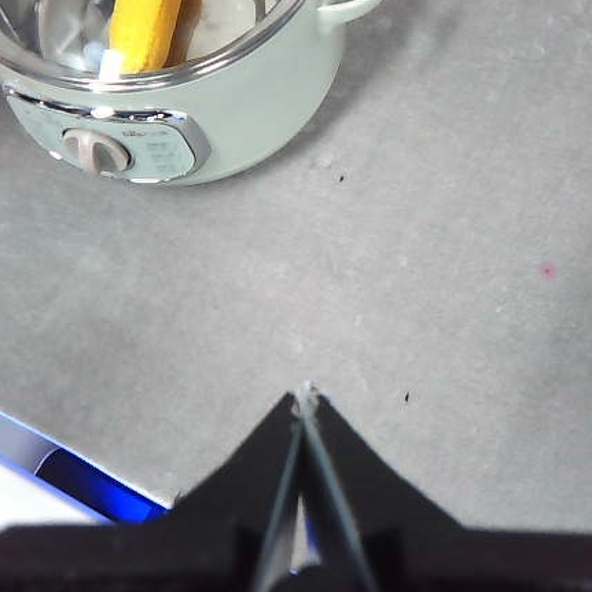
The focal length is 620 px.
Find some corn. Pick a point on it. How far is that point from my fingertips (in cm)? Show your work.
Where the fingertips would meet: at (308, 407), depth ≈ 13.4 cm
Corn: at (150, 7), depth ≈ 39.8 cm
Forward = object depth - fingertip depth = 39.8 - 13.4 = 26.4 cm
Right of the fingertips ≈ -10.1 cm
Down from the fingertips ≈ -20.5 cm
Distance = sqrt(forward^2 + right^2 + down^2) = sqrt(26.4^2 + (-10.1)^2 + (-20.5)^2) = 34.9 cm
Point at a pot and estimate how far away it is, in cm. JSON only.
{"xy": [257, 96], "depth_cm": 37.2}
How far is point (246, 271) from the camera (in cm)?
44.4
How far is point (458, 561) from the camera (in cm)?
5.4
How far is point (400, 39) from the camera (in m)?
0.490
